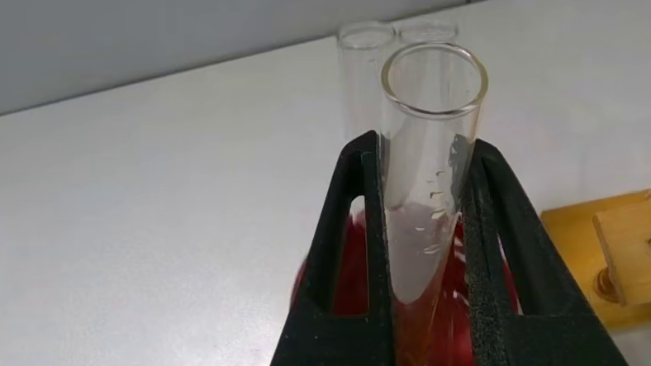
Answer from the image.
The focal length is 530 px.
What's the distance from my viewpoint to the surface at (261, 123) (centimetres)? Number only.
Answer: 35.1
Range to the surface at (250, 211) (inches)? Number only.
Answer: 12.9
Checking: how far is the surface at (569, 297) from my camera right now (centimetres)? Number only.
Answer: 8.0
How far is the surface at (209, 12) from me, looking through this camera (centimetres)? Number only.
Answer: 34.2
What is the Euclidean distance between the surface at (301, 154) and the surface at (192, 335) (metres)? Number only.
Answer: 0.121
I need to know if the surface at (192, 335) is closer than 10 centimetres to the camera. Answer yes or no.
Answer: no
